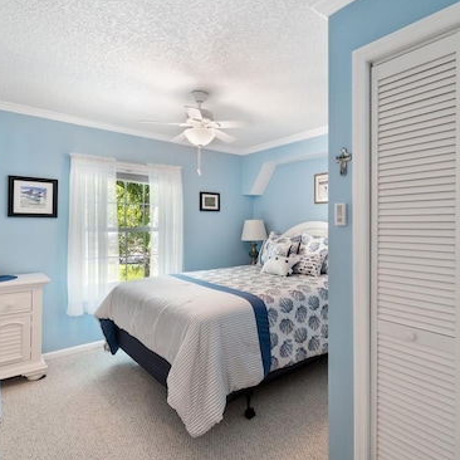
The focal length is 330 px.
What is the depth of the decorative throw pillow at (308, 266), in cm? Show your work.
Edges: (294, 265), (322, 265)
Actual span ≈ 30.1 cm
Span in pixels = 322 − 294 = 28 px
Distance = focal length × actual span / span in pixels = 330 × 30.1 / 28 = 354.8 cm
